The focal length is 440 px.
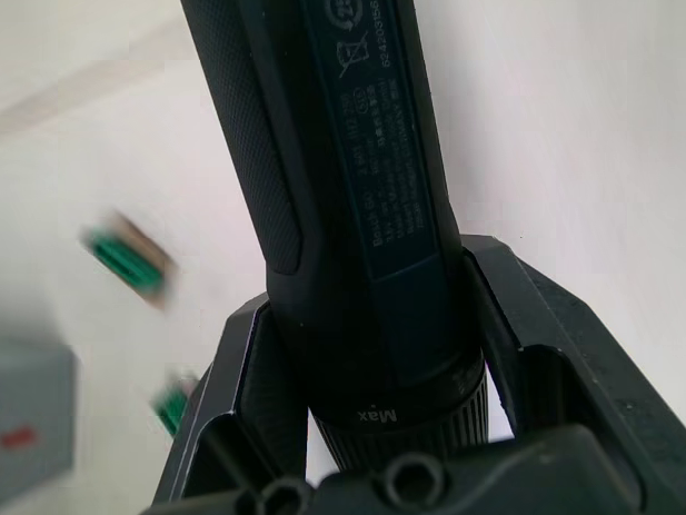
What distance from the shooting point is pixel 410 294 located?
6.8 centimetres

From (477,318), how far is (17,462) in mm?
267

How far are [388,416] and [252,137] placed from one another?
0.050 meters

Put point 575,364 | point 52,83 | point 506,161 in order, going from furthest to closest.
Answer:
point 52,83 > point 506,161 > point 575,364

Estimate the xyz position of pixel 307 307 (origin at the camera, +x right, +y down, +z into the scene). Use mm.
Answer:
(-6, 8, 69)

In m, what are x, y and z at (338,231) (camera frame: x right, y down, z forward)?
(-0.001, -0.004, 0.062)

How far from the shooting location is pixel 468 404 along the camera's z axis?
77 mm

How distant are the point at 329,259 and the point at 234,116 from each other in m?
0.025

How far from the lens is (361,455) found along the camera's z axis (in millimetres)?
78

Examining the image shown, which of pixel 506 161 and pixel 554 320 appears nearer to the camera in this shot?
pixel 554 320

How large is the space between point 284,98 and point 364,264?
0.025 meters

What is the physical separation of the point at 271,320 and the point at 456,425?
0.037 meters

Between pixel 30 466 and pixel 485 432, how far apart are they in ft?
0.820

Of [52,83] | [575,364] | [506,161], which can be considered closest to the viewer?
[575,364]

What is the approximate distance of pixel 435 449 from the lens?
0.249ft

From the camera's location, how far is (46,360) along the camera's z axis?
225 millimetres

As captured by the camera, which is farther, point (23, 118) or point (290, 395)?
point (23, 118)

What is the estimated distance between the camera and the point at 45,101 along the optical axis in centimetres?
22.9

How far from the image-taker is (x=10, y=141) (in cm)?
23.7

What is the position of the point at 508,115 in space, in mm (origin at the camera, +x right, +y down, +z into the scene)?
(60, -52, 156)

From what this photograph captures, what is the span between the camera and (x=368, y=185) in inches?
2.39

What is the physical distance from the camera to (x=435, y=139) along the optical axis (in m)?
0.066

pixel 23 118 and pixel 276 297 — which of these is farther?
pixel 23 118
